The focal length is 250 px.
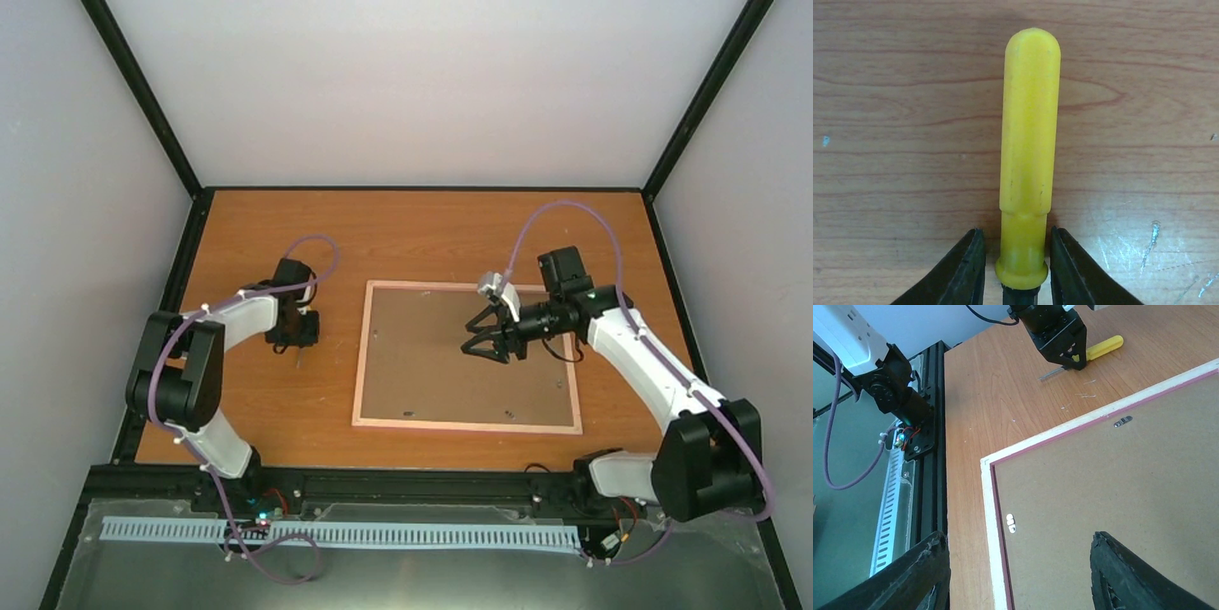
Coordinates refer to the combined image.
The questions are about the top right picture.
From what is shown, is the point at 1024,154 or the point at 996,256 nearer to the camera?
the point at 1024,154

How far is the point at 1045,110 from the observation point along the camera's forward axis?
0.243 feet

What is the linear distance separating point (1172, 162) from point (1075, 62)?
0.05 metres

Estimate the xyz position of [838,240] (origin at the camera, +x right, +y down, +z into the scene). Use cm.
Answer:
(-7.1, 3.5, 9.9)

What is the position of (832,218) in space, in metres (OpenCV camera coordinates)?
(-0.072, 0.026, 0.097)

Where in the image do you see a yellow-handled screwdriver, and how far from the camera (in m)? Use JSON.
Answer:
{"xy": [1029, 127], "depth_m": 0.074}

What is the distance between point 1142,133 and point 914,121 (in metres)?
0.08

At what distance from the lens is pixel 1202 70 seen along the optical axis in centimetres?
8.5

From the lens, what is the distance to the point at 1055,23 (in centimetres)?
8.3

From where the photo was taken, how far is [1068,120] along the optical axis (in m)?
0.09

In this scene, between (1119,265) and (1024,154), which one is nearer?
(1024,154)

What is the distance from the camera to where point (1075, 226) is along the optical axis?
0.314 feet

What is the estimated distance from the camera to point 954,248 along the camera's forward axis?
74mm

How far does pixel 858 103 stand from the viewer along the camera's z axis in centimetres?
8.9

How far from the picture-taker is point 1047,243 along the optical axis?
9.5 centimetres

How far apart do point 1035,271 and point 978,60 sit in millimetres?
74

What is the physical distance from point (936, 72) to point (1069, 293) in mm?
82
